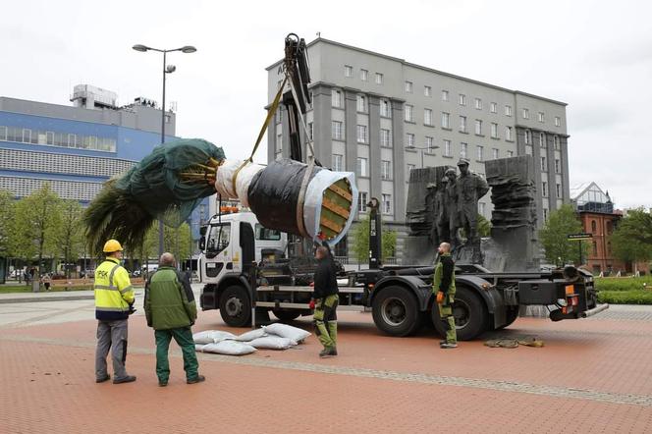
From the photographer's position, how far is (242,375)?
837 centimetres

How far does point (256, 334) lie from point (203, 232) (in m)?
4.91

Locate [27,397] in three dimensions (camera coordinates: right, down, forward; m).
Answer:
(-3.56, 2.15, 7.16)

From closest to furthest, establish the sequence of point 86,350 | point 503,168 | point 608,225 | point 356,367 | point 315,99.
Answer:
point 356,367, point 86,350, point 503,168, point 315,99, point 608,225

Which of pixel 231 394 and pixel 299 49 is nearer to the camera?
pixel 231 394

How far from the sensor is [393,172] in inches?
2026

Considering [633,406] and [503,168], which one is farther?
[503,168]

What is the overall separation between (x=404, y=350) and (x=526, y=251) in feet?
18.2

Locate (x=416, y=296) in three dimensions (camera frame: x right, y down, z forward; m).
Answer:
(1.80, 1.57, 11.90)

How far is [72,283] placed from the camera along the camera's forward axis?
37938 mm

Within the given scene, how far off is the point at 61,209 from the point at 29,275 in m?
11.8

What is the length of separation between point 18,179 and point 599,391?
76.5 metres

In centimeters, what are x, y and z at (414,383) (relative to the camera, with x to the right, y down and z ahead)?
(113, 212, 765)

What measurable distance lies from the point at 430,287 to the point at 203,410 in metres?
6.60

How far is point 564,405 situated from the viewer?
6422mm

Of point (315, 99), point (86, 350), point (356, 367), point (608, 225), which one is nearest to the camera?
point (356, 367)

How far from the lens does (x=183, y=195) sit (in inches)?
437

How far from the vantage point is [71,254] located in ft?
153

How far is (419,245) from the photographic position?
54.5ft

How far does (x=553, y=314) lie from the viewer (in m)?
11.3

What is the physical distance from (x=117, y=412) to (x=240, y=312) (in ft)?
26.3

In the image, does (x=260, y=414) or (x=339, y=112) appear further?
(x=339, y=112)

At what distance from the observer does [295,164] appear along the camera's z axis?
33.4 ft
